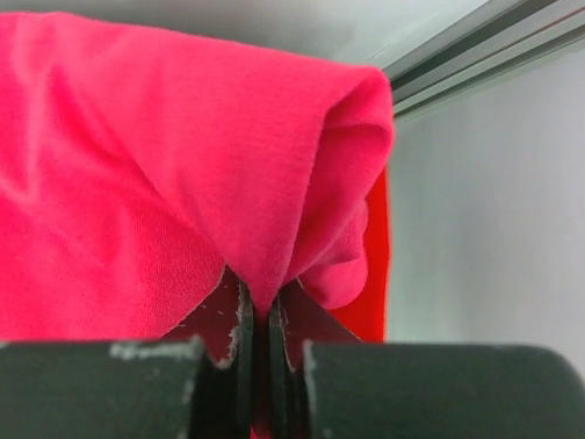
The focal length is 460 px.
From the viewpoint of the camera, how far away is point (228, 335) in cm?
8.2

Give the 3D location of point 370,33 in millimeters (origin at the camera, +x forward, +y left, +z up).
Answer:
(258, -45, 107)

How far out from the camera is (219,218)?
10.8 cm

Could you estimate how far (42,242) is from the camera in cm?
14.7

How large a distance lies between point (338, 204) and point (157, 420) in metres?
0.09

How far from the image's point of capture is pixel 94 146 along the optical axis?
0.459ft

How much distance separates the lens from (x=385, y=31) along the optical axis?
0.26 metres

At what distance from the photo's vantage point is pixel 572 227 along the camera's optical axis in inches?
8.21

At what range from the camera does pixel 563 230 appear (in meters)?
0.21

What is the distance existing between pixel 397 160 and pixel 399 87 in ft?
0.18

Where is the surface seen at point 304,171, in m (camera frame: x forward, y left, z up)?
(0.103, -0.003, 0.011)

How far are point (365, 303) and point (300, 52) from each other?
169 mm

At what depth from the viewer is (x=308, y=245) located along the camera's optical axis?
11.5cm

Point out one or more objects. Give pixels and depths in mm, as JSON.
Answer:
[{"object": "pink t-shirt", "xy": [101, 151], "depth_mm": 140}, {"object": "red t-shirt", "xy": [377, 256], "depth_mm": 199}]

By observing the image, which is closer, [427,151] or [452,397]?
[452,397]

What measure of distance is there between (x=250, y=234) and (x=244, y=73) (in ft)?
0.14

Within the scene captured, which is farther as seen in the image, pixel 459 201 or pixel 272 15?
pixel 459 201

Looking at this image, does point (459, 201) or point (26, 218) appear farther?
point (459, 201)
